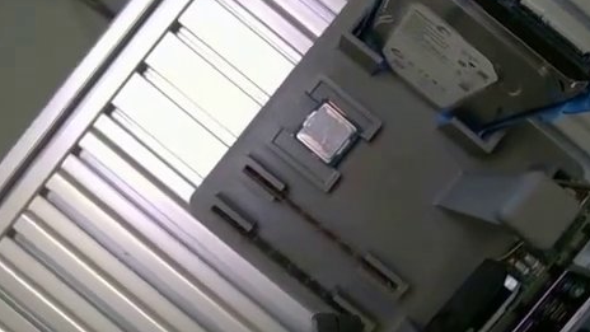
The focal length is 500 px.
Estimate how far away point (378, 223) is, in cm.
36.7
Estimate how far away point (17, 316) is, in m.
0.377
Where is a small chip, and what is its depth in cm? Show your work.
Pixel: (327, 131)
Edges: (308, 115), (344, 150)
Span in pixels = √((344 - 308)² + (150 - 115)²) = 50 px
True span ≈ 3.5 cm
Depth = focal length · true span / span in pixels = 500 · 3.5 / 50 = 35.0 cm
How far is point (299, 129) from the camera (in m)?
0.357
